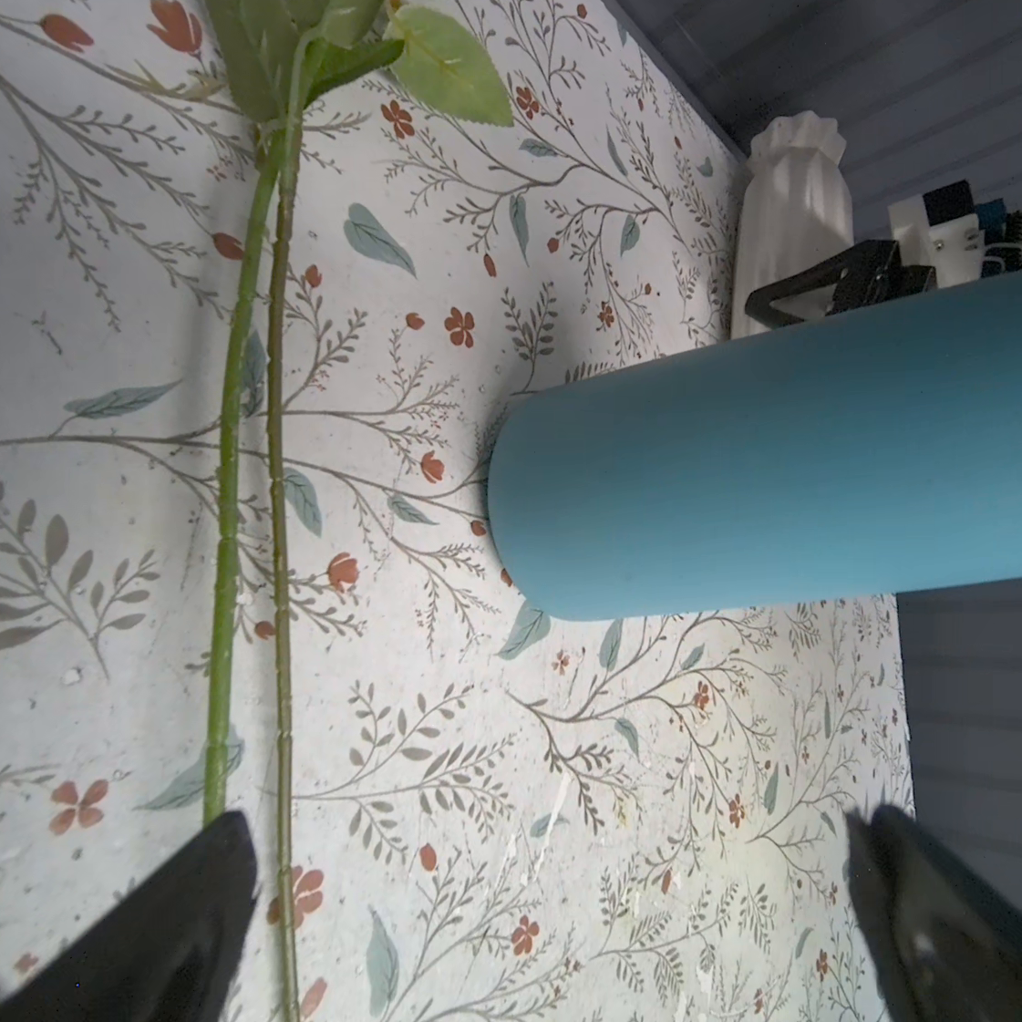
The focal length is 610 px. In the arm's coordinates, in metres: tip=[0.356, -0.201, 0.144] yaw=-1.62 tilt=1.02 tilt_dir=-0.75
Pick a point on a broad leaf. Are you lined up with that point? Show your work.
Broad leaf: pixel (449, 75)
Spot straight below the gripper: (231, 757)
Gap right in the picture ≈ 0.037 m
Gap up in the picture ≈ 0.225 m
Picture right, in the arm's axes = (cos(yaw), sin(yaw)) = (cos(-1.62), sin(-1.62)) = (-0.049, -0.999)
Picture up, in the arm's axes = (-sin(yaw), cos(yaw)) = (0.999, -0.049)
Move = gap right * picture right + gap up * picture up = 0.037 * (-0.049, -0.999) + 0.225 * (0.999, -0.049) = (0.223, -0.048) m
Target = tip + move = (0.356, -0.201) + (0.223, -0.048) = (0.579, -0.249) m
Distance to move = sqrt(0.223^2 + (-0.048)^2) = 0.228 m
Lined up (within 0.02 m)? 0.228 >= 0.02, so no
